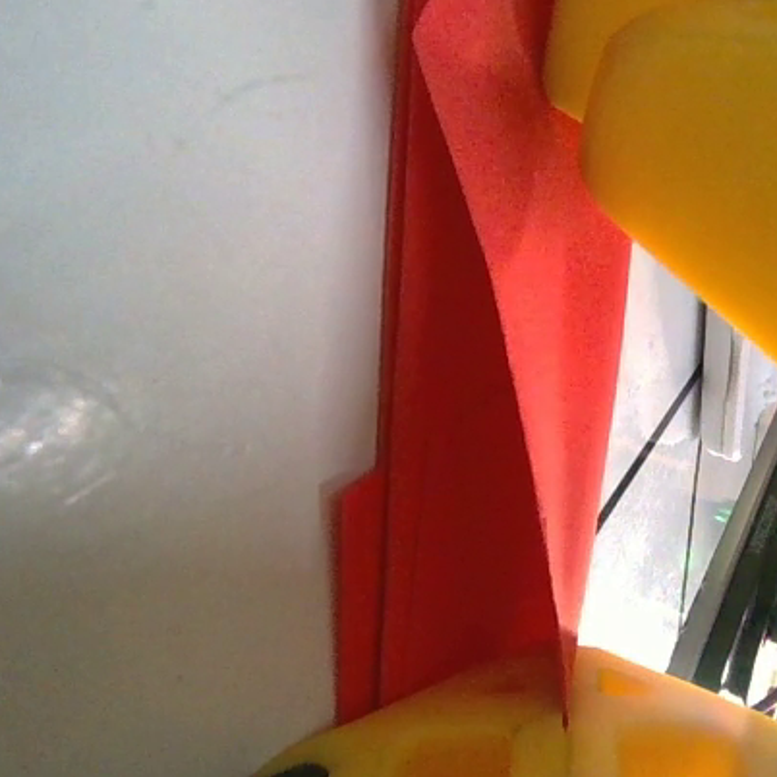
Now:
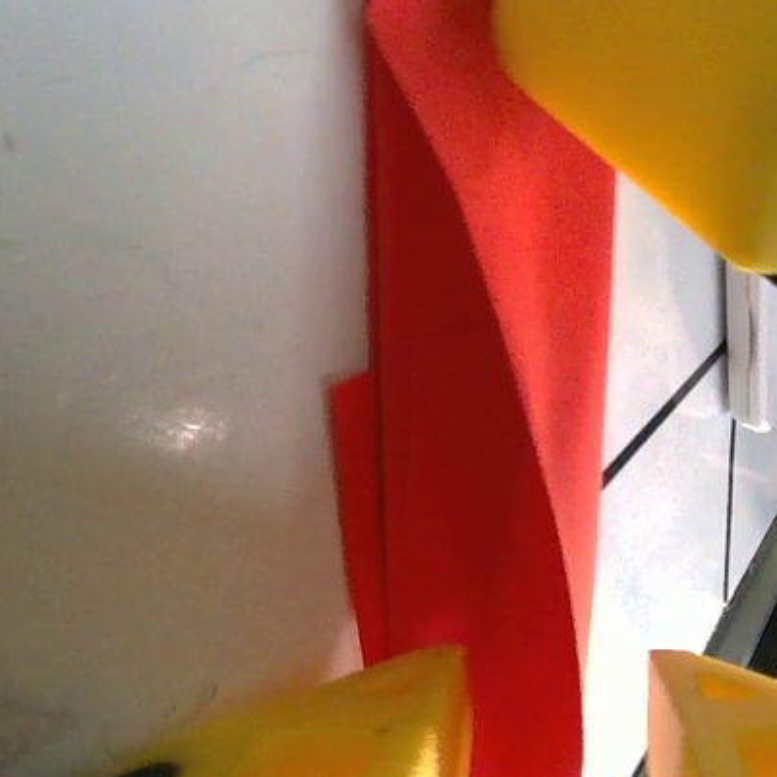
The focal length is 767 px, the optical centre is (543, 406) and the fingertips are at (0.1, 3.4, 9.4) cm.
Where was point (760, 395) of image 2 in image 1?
[736, 426]
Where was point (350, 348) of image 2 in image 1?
[358, 443]
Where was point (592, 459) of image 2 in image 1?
[590, 517]
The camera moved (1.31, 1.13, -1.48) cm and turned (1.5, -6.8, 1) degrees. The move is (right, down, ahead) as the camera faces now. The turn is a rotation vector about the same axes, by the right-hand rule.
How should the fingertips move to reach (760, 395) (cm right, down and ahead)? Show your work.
Match in image 1: (736, 426)
Lens distortion: small
Corrected for the turn = (736, 426) rotated by (-1.5, 6.8, -1) degrees = (837, 443)
Parallax in x = 837 - 760 = 77 px
Pixels from centre = 837 - 543 = 294 px
Depth = (focal length * move right - pixels from centre * move ahead) / parallax = (767 * 1.31 - 294 * (-1.48)) / 77 = (1004.77 - (-435.12)) / 77 = 1439.89 / 77 = 18.7 cm
Right of the camera = (x - centre x) * depth / focal length = (760 - 543) * 18.7 / 767 = 5.3 cm
Down from the camera = (y - centre y) * depth / focal length = (395 - 406) * 18.7 / 767 = -0.3 cm
Offset = (right, down, depth) - fingertips = (5.3, -0.3, 18.7) - (0.1, 3.4, 9.4) = (5.2, -3.7, 9.3) cm
Between the fingers? no
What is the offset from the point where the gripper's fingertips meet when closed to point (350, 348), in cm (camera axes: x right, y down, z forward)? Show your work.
Match in image 1: (358, 443)
Lens distortion: small
Corrected for the turn = (358, 443) rotated by (-1.5, 6.8, -1) degrees = (453, 465)
Parallax in y = 465 - 348 = 117 px
Pixels from centre = 465 - 406 = 59 px
Depth = (focal length * move down - pixels from centre * move ahead) / parallax = (767 * 1.13 - 59 * (-1.48)) / 117 = (866.71 - (-87.32)) / 117 = 954.03 / 117 = 8.2 cm
Right of the camera = (x - centre x) * depth / focal length = (350 - 543) * 8.2 / 767 = -2.1 cm
Down from the camera = (y - centre y) * depth / focal length = (348 - 406) * 8.2 / 767 = -0.6 cm
Offset = (right, down, depth) - fingertips = (-2.1, -0.6, 8.2) - (0.1, 3.4, 9.4) = (-2.2, -4.0, -1.2) cm
Between the fingers? no
